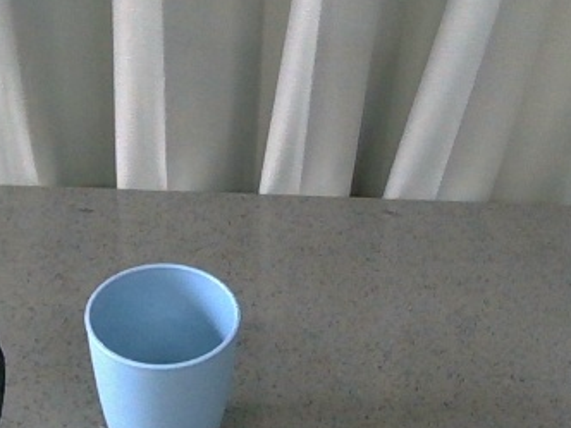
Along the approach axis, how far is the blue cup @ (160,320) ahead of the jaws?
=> 23 centimeters
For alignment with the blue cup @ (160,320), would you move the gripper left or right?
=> Left
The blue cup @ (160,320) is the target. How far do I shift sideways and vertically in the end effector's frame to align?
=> 4 centimeters to the left / 18 centimeters down
